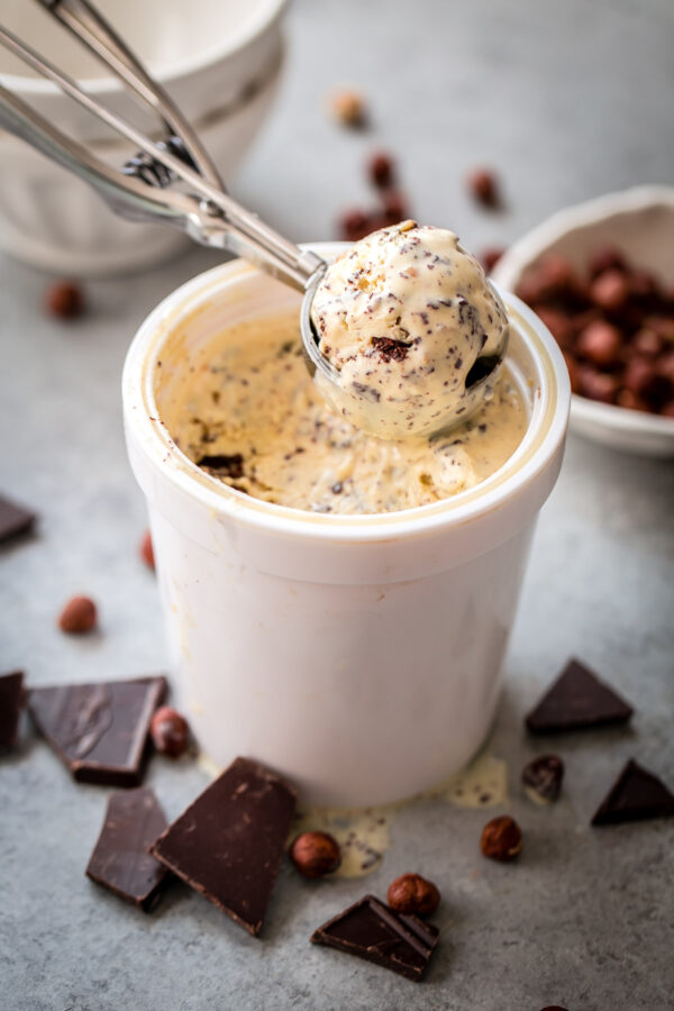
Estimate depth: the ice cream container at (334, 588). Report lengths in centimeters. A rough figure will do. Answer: About 41 centimeters.
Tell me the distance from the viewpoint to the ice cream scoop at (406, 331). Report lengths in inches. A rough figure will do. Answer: The ice cream scoop at (406, 331) sits about 16 inches away.
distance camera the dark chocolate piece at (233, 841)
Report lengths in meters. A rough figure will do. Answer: Somewhere near 0.46 meters.
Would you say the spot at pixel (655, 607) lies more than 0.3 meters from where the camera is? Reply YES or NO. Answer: YES
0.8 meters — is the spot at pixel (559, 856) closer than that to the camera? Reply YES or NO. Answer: YES
